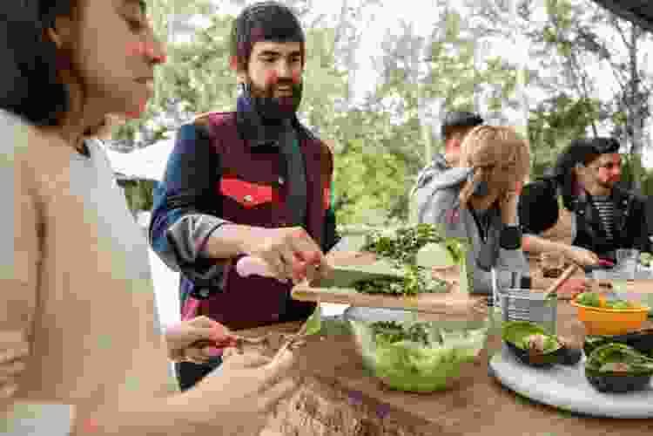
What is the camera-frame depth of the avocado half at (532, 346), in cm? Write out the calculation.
Edges: (505, 343), (560, 344)
Actual size across the view ≈ 12.6 cm
Size in pixels = √((560 - 505)² + (344 - 343)²) = 55 px
Focal length ≈ 510 px
Distance = focal length · actual size / size in pixels = 510 · 12.6 / 55 = 116.8 cm
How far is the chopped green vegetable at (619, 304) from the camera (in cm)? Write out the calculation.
Edges: (605, 305), (633, 305)
Actual size across the view ≈ 8.6 cm
Size in pixels = 633 - 605 = 28 px
Distance = focal length · actual size / size in pixels = 510 · 8.6 / 28 = 156.6 cm
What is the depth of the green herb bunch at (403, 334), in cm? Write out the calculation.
Edges: (373, 331), (429, 333)
Actual size across the view ≈ 12.4 cm
Size in pixels = √((429 - 373)² + (333 - 331)²) = 56 px
Distance = focal length · actual size / size in pixels = 510 · 12.4 / 56 = 112.9 cm
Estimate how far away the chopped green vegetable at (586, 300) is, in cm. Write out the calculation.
Edges: (575, 298), (599, 300)
Actual size across the view ≈ 7.3 cm
Size in pixels = √((599 - 575)² + (300 - 298)²) = 24 px
Distance = focal length · actual size / size in pixels = 510 · 7.3 / 24 = 155.1 cm
